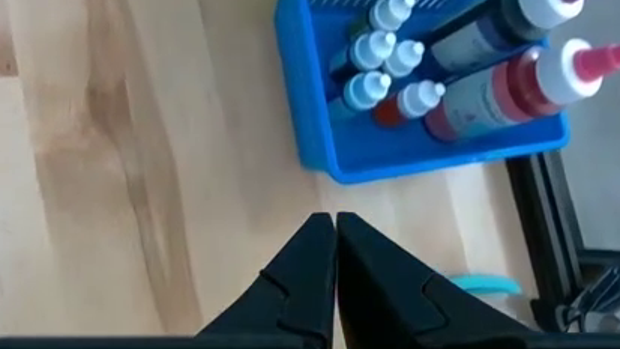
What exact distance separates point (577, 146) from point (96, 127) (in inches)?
69.59

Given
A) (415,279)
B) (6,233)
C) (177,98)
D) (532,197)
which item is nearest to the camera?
(415,279)

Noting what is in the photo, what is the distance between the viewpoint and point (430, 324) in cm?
6.1

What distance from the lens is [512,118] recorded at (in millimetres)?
248

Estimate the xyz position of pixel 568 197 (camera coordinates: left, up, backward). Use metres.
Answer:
(-0.177, -0.016, -0.339)

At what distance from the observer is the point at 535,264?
0.325 meters

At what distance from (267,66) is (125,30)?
75mm

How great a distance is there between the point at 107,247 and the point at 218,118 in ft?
0.266

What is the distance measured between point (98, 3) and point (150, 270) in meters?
0.129

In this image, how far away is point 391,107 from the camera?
0.268 metres

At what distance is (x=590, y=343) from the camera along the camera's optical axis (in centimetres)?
3.6

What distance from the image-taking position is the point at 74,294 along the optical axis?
0.209 meters

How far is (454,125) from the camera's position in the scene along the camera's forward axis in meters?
0.278

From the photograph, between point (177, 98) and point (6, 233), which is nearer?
point (6, 233)

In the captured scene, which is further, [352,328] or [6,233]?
[6,233]

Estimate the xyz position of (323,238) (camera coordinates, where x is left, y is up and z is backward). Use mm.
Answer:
(-2, -12, -91)

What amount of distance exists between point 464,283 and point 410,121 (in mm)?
100

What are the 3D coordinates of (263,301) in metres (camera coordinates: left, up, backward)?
(0.006, -0.017, -0.067)

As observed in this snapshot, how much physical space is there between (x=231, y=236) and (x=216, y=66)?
0.087 m

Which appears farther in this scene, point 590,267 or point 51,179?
point 590,267

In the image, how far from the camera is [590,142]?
170.9cm

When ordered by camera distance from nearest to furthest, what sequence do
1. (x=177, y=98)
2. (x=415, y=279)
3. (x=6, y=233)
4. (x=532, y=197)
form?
(x=415, y=279), (x=6, y=233), (x=177, y=98), (x=532, y=197)

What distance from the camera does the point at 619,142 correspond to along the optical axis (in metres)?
1.778
